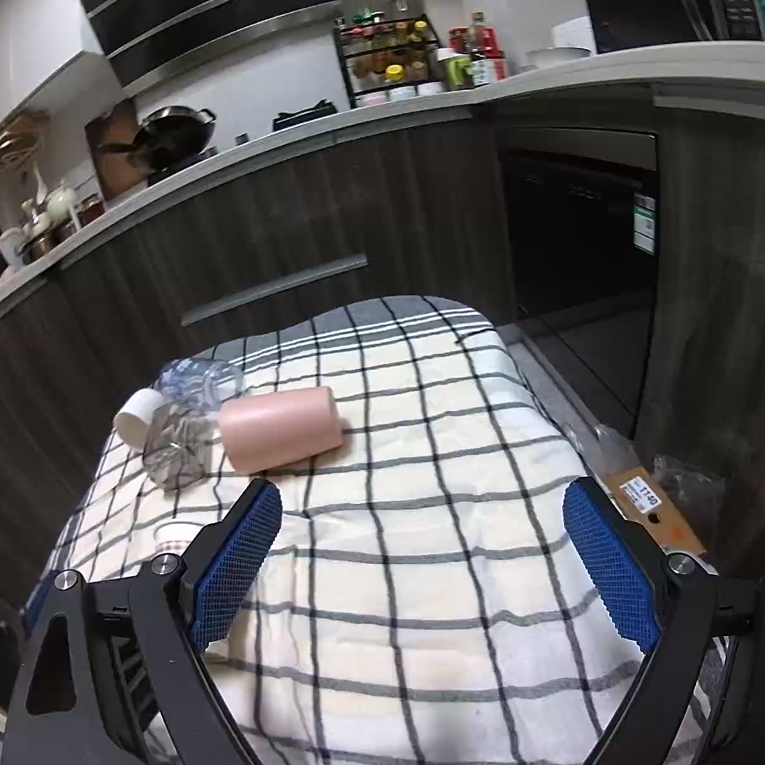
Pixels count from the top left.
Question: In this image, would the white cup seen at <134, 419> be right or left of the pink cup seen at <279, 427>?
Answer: left

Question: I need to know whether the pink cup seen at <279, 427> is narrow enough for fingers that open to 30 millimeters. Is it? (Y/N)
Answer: N

